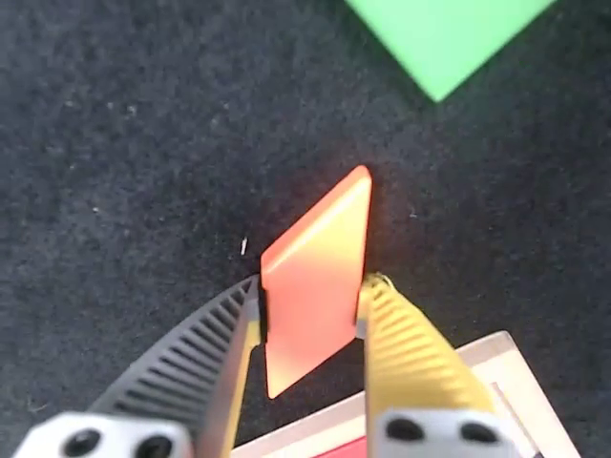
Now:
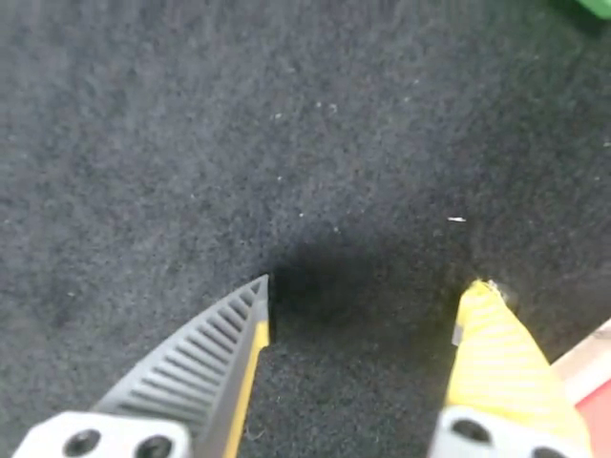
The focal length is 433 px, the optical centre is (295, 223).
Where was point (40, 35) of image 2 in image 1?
out of view
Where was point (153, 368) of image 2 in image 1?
on the gripper
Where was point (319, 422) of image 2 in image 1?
hidden
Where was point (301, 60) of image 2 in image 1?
[97, 49]
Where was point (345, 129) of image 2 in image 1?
[147, 134]
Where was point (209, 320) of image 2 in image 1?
on the gripper
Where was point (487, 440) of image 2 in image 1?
on the gripper
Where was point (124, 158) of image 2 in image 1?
out of view
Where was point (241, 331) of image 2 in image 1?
on the gripper
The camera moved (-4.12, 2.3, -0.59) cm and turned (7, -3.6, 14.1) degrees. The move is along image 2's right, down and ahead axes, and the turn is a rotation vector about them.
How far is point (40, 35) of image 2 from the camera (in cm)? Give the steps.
Same point in image 1: out of view, so can't triangulate
Depth ≈ 9.6 cm
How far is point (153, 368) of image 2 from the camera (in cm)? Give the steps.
Same point in image 1: it moves with the camera, so can't triangulate
Depth ≈ 8.7 cm
